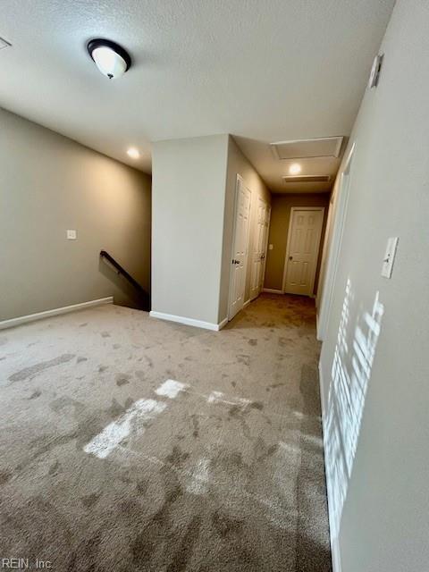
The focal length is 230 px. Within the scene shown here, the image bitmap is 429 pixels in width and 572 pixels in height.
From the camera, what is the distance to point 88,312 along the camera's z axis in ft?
11.8

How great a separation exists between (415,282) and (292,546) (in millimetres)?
1134

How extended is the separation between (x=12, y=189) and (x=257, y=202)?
3662 mm

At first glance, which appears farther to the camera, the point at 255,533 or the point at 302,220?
the point at 302,220

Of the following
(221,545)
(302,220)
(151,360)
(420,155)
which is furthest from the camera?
(302,220)

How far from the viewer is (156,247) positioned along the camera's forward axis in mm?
3375

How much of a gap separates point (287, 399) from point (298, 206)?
15.8 feet

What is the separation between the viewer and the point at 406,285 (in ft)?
2.01

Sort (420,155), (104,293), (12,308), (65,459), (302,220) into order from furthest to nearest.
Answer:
1. (302,220)
2. (104,293)
3. (12,308)
4. (65,459)
5. (420,155)

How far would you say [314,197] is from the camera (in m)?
5.40

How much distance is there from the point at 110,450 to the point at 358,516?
120cm

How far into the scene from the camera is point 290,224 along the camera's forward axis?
5.62 m

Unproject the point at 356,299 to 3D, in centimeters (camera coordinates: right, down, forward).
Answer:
(73, 7, 119)

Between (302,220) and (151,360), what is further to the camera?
(302,220)

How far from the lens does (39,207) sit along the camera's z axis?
304cm

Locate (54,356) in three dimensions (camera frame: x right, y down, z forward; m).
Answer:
(-1.56, 0.68, 2.25)

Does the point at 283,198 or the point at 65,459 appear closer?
the point at 65,459

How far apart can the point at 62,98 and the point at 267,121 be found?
211 cm

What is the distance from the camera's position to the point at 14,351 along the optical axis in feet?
7.47

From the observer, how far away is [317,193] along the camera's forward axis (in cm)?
534

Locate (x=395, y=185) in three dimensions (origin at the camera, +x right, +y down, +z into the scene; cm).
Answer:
(64, -35, 82)

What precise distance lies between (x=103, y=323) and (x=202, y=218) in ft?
6.41

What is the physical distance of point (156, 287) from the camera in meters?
3.48
